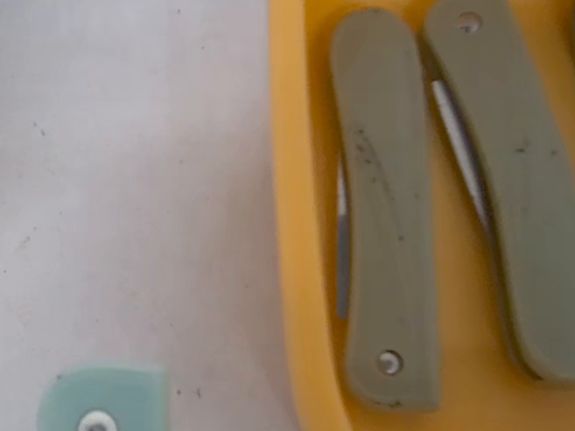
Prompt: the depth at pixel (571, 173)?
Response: 0.178 m, roughly.

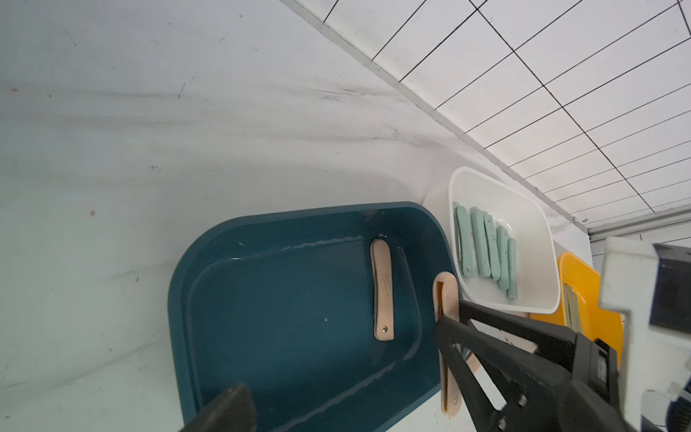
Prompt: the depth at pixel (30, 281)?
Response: 0.222 m, roughly.

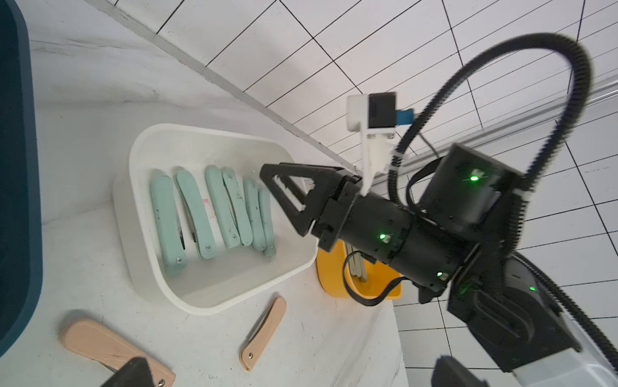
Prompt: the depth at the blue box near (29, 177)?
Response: 0.159 m, roughly.

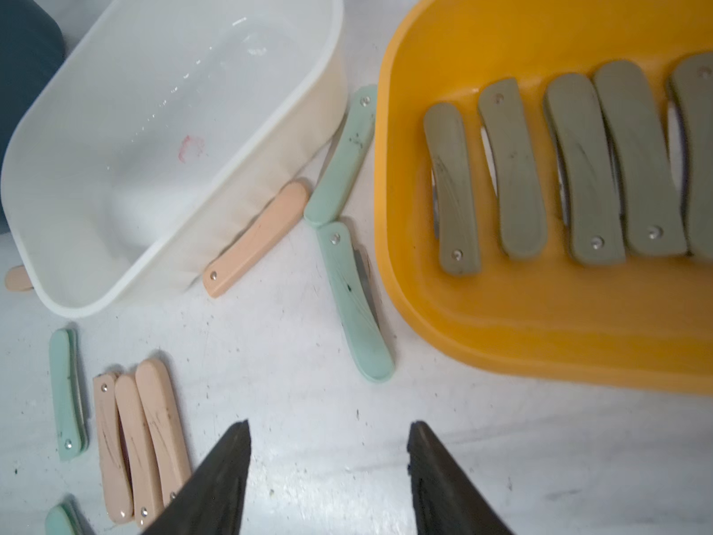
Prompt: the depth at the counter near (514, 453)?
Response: 0.166 m, roughly.

